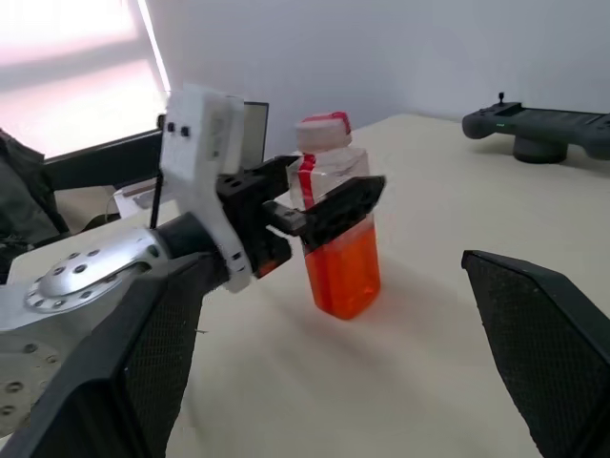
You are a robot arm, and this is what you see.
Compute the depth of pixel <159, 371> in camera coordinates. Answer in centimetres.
6.8 cm.
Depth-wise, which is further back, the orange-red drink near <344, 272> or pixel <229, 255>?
The orange-red drink near <344, 272>.
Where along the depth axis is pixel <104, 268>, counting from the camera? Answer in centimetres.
19.9 cm.
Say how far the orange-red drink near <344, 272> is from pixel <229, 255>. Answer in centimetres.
10.6 cm.
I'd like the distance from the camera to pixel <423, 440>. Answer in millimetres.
211 mm.
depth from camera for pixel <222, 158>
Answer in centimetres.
20.0 cm.
